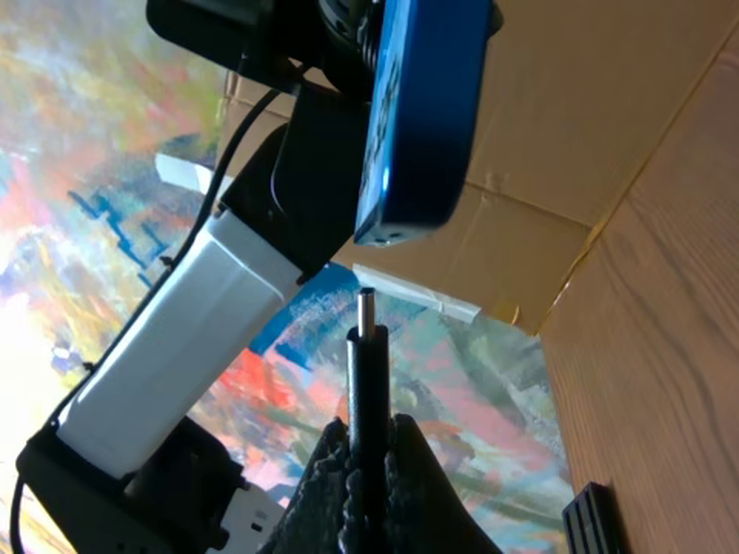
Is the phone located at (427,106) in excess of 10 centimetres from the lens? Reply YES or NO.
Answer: NO
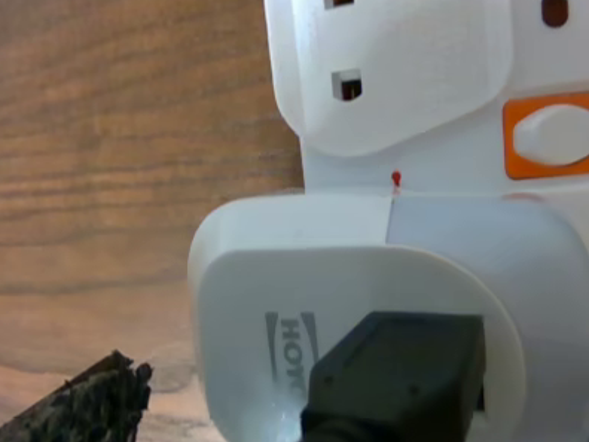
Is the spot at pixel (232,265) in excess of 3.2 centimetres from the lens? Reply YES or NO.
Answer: YES
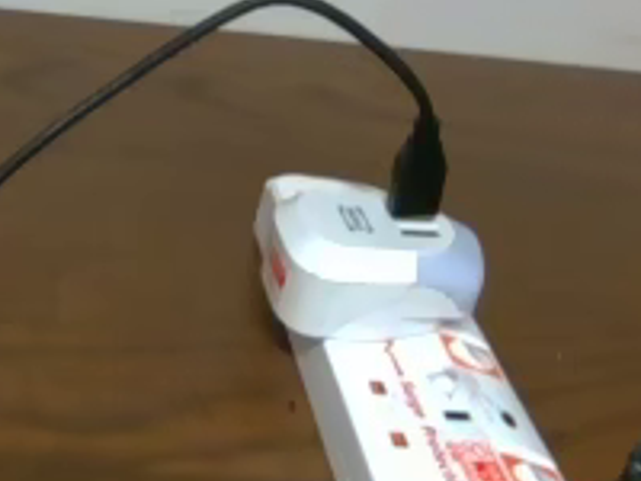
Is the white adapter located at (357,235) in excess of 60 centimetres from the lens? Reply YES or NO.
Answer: NO
